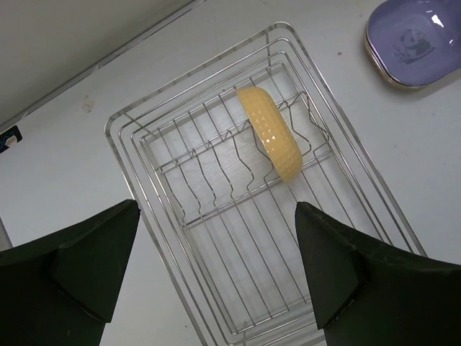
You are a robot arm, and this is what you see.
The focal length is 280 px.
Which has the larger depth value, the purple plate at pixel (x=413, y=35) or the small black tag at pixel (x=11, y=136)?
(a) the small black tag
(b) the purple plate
a
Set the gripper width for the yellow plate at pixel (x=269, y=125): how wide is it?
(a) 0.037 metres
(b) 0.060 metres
a
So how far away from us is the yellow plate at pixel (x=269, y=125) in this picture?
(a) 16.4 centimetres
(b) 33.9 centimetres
b
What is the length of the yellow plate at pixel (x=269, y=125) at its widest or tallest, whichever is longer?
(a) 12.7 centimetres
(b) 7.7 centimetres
a
